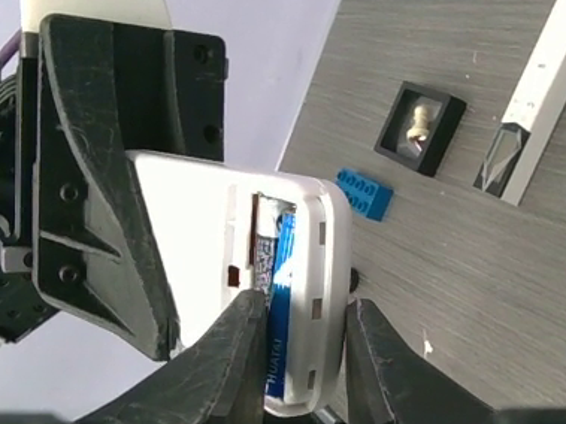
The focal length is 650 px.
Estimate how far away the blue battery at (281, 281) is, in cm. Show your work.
Physical span ≈ 4.0 cm
Endpoints: (273, 396), (287, 214)
Apparent span = sqrt((287 - 273)^2 + (396 - 214)^2) = 183 px
Distance from the camera = focal length * physical span / apparent span = 650 * 4.0 / 183 = 14.2 cm
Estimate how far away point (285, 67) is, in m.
0.806
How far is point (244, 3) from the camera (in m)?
0.756
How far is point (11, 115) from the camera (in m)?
0.297
